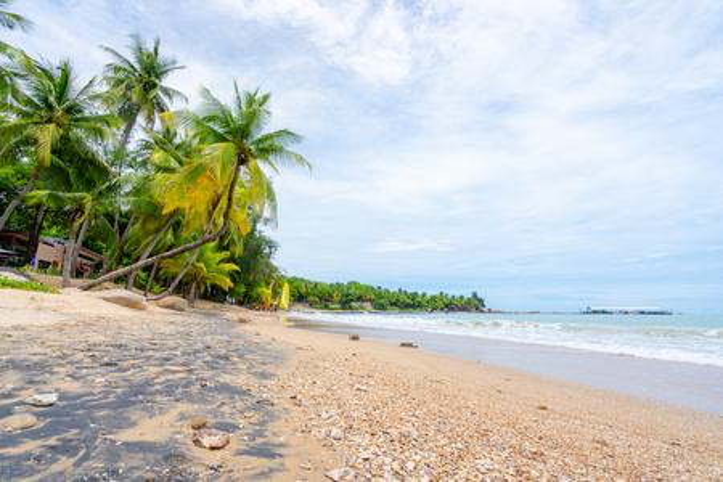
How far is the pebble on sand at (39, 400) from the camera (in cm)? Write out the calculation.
Opposite edges: (23, 401), (58, 398)
Actual size: about 27.4 cm
Apparent size = sqrt((58 - 23)^2 + (401 - 398)^2) = 35 px
Focal length: about 350 px
Distance from the camera = focal length * actual size / apparent size = 350 * 27.4 / 35 = 274.0 cm
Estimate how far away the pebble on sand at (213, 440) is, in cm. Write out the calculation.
Opposite edges: (192, 437), (230, 441)
Actual size: about 27.5 cm
Apparent size = sqrt((230 - 192)^2 + (441 - 437)^2) = 38 px
Distance from the camera = focal length * actual size / apparent size = 350 * 27.5 / 38 = 253.3 cm
